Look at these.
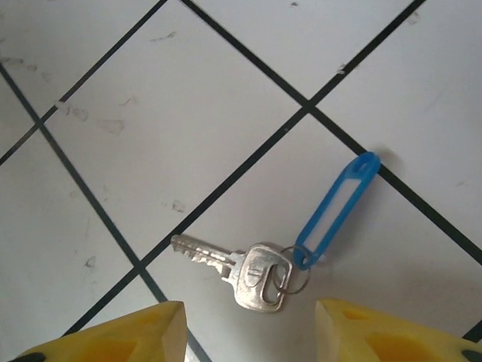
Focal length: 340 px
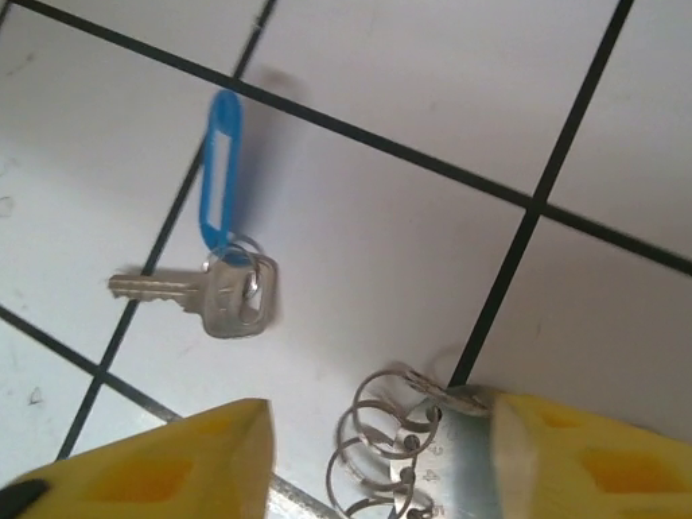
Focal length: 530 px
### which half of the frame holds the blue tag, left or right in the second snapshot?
Left

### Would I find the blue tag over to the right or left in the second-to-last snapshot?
Right

